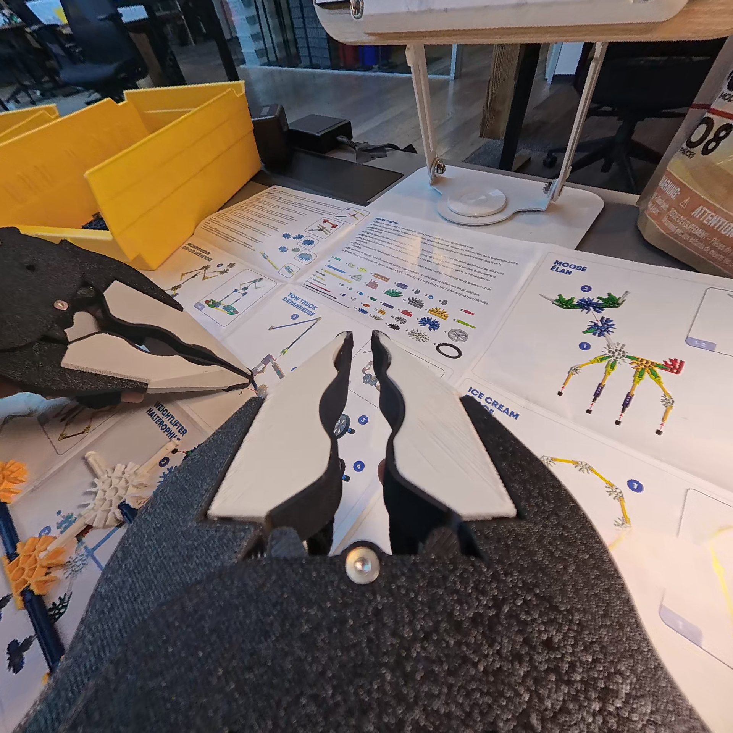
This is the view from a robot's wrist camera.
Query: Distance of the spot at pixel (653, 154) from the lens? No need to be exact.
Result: 1.40 metres
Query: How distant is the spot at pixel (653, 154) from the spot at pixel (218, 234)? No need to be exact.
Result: 1.98 metres
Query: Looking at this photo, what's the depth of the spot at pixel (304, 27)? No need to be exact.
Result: 3.91 metres
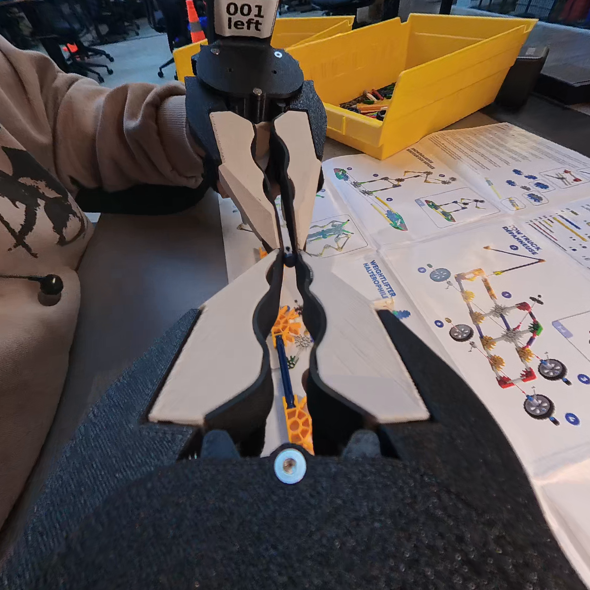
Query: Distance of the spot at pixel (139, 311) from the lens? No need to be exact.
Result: 0.25 metres
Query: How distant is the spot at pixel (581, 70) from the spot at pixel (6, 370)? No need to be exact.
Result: 0.80 metres
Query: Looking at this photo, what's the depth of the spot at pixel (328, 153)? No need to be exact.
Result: 0.40 metres
